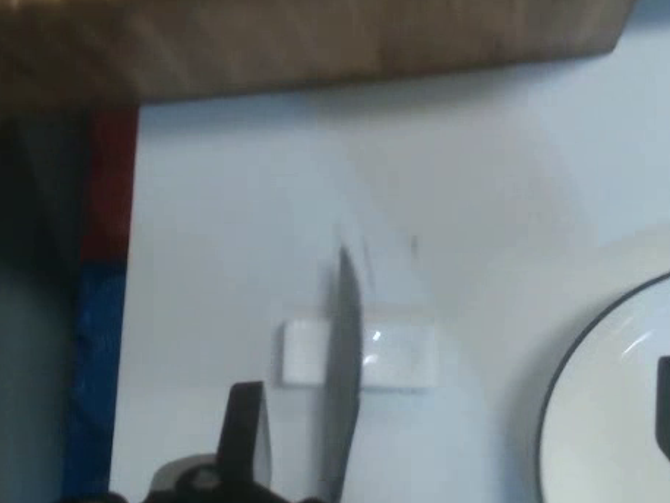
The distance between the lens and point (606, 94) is 42 cm.
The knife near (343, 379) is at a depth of 41 cm.
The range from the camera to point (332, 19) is 35 cm.
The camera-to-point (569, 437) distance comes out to 39 cm.
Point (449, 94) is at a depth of 43 cm.
